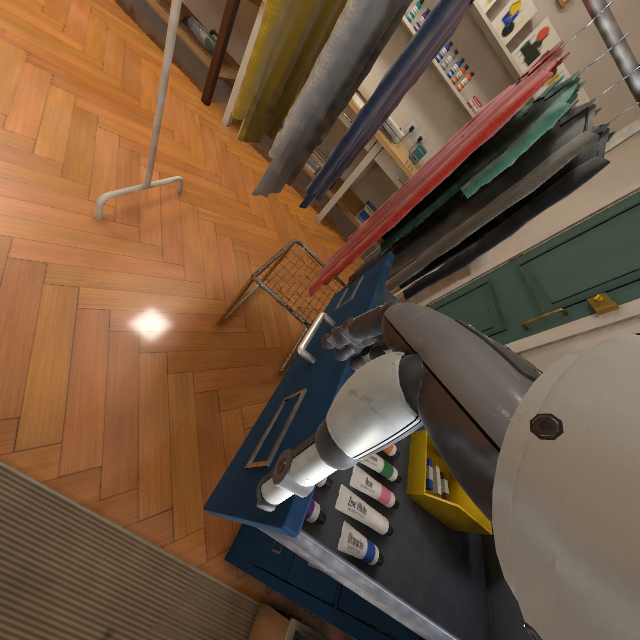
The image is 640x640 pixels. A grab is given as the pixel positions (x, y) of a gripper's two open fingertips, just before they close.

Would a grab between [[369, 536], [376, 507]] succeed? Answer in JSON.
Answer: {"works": true}

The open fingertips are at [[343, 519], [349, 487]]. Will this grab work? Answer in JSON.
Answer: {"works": false, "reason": "slips"}

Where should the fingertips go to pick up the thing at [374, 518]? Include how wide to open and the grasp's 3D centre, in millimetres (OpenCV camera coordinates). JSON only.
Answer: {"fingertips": [[365, 532], [371, 503]], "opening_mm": 39, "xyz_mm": [77, 312, 386]}

